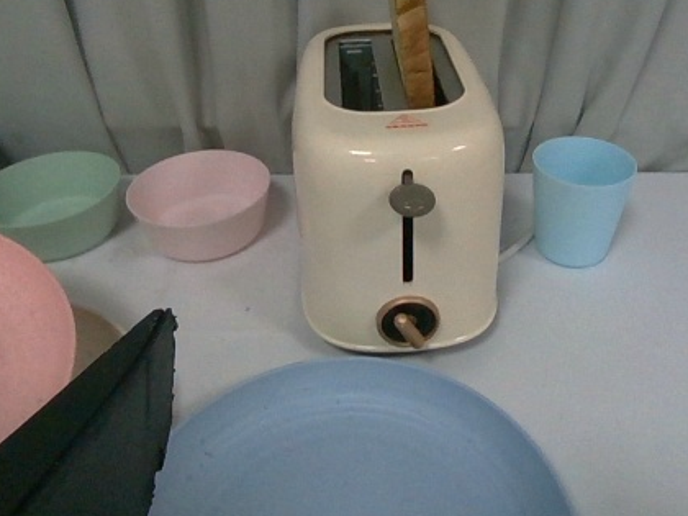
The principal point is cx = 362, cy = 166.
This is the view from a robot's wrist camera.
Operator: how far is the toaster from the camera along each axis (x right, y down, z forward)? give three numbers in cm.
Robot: (2.0, 0.9, 35.5)
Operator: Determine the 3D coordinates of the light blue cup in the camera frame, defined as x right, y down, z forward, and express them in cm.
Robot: (15.3, 1.7, 46.3)
